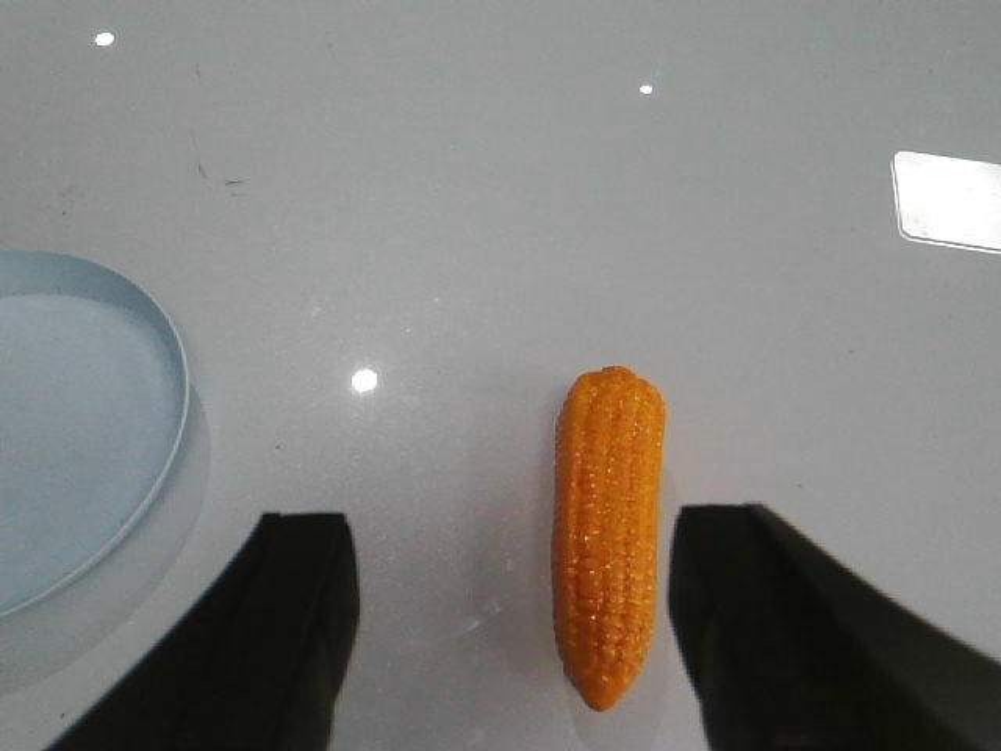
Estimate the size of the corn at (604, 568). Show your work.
Physical span: about 13.5 cm
Opposite edges: (598, 709), (614, 367)
Apparent span = sqrt((614 - 598)^2 + (709 - 367)^2) = 342 px
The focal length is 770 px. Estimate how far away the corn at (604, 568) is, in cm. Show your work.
Distance = focal length * physical span / apparent span = 770 * 13.5 / 342 = 30.4 cm
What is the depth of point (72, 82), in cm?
48.9
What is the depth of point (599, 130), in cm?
47.7
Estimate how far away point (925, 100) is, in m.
0.499
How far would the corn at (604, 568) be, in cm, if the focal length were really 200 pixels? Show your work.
Distance = focal length * physical span / apparent span = 200 * 13.5 / 342 = 7.9 cm
